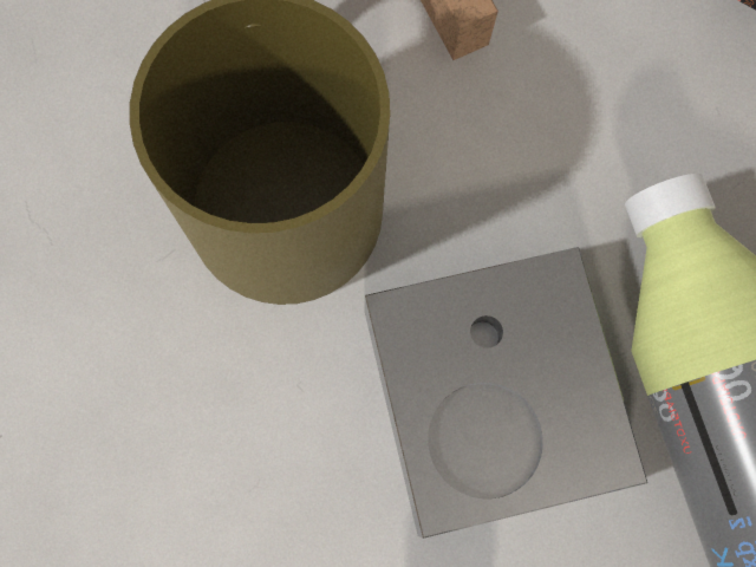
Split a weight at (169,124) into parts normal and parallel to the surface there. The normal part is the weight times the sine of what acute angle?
0°
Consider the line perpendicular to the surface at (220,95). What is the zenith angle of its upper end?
90°
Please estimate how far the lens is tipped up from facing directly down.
13°
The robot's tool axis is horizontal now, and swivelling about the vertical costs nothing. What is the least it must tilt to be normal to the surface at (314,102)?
0°
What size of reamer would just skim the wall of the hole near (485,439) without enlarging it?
4 centimeters
